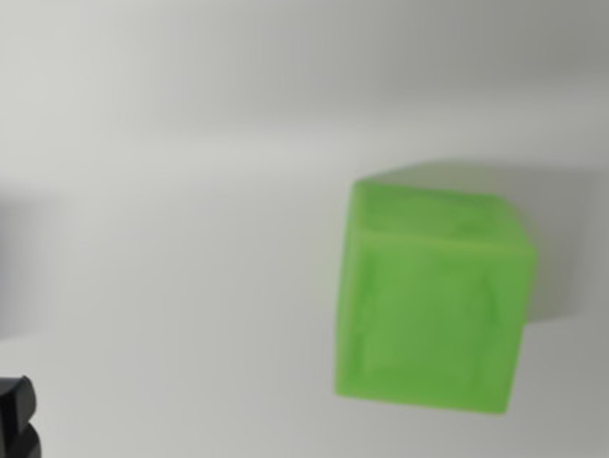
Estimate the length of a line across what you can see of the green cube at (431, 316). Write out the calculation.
Actual size ≈ 7.3 cm
Endpoints: (420, 405), (448, 191)
Size in pixels = √((448 − 420)² + (405 − 191)²) = 216 px
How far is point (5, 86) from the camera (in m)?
0.251
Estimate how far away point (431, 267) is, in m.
0.217
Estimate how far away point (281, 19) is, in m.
0.244
